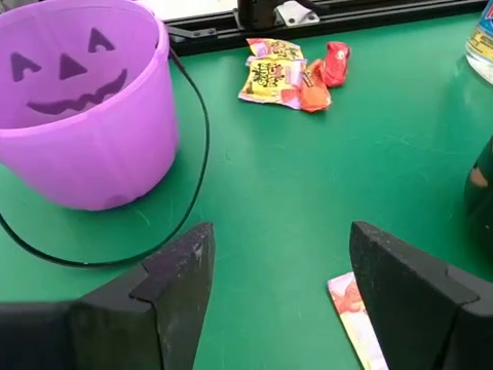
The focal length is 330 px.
[request] Say the depth of the yellow packet @ column 358, row 319. In millimetres, please.
[reply] 259 millimeters
[request] need to line up on the yellow packet @ column 358, row 319, how much each way
In millimetres, please.
[reply] 74 millimeters right / 135 millimeters down
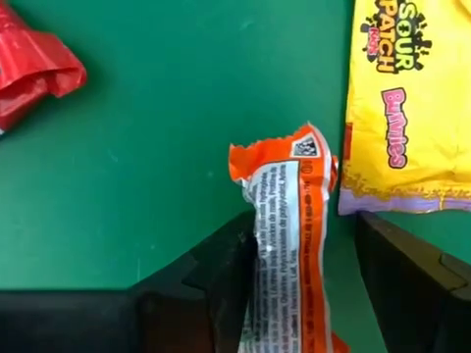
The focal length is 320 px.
[request] Say the depth of the yellow sour patch packet @ column 444, row 109. In millimetres, please.
[reply] 96 millimeters
[request] need to line up on the yellow sour patch packet @ column 444, row 109, how much each way
In millimetres, please.
[reply] 42 millimeters right / 41 millimeters up
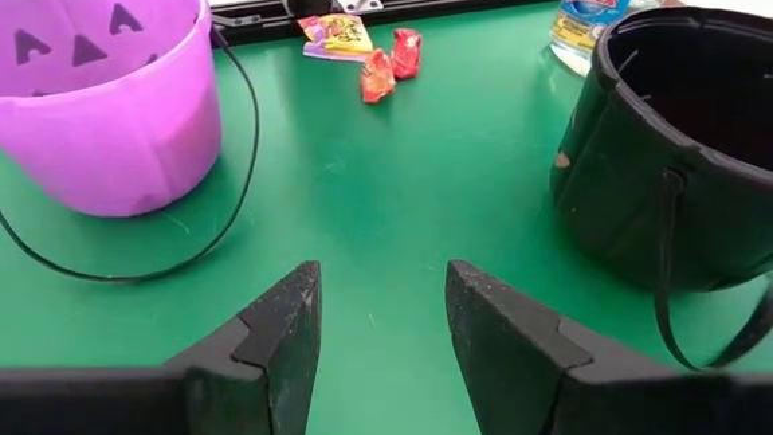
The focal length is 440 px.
[request] Say the depth of the purple bucket @ column 83, row 98. In millimetres, please.
[reply] 236 millimeters
[request] need to line up on the purple bucket @ column 83, row 98, how much each way
In millimetres, please.
[reply] 152 millimeters left / 29 millimeters up
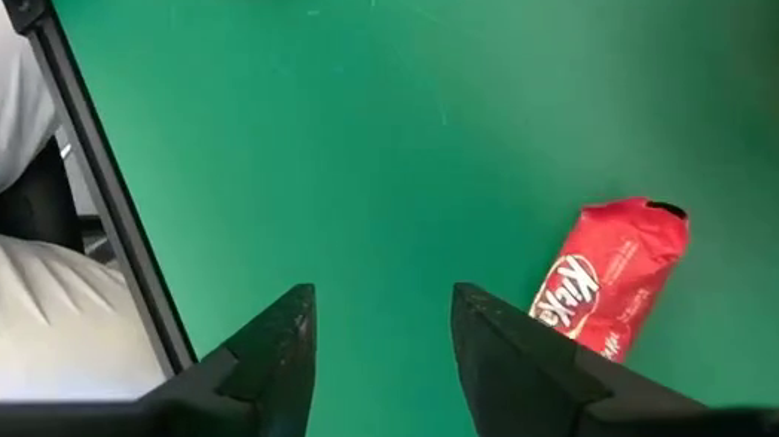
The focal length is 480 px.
[request] Say the depth of the red Kit Kat packet. In millimetres, please.
[reply] 155 millimeters
